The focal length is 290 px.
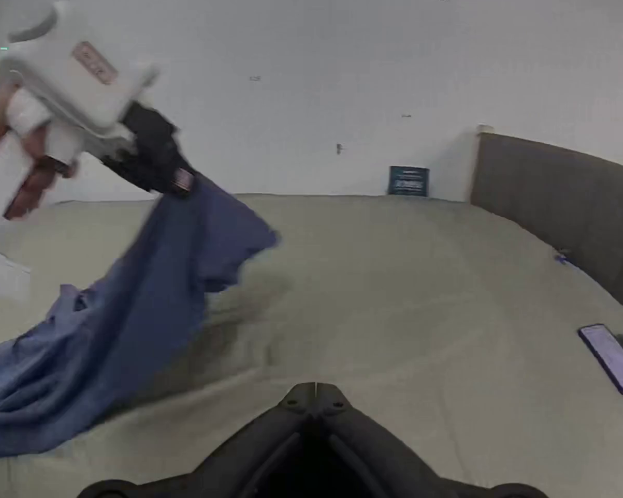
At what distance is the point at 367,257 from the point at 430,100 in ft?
2.788

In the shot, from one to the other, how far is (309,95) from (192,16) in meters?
0.603

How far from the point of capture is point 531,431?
9.21 inches

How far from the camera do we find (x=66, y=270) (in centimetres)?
54.5

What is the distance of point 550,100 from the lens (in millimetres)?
1011

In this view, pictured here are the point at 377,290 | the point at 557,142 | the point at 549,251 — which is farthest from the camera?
the point at 557,142

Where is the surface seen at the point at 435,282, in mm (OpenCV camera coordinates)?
(238, 64, 531)

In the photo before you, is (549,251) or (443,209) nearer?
(549,251)

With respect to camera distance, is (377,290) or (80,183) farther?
(80,183)

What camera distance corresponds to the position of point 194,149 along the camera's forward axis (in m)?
1.114

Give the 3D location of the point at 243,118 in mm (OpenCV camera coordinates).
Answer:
(-271, -516, 1075)

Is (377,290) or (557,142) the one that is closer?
(377,290)

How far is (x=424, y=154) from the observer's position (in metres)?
1.152

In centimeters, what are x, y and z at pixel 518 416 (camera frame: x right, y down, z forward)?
(24.8, 20.0, 25.7)

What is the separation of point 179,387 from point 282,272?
0.304m

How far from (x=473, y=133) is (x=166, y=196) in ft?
4.176

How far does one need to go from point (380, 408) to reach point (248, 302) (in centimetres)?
27.4

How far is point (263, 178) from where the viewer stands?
3.857 feet

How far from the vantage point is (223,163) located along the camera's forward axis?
3.750 feet

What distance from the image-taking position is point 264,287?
20.44 inches

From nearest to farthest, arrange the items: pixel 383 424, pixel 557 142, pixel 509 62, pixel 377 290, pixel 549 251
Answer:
pixel 383 424, pixel 377 290, pixel 549 251, pixel 509 62, pixel 557 142

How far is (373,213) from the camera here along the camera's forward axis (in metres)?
0.930

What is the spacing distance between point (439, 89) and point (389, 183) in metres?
0.468
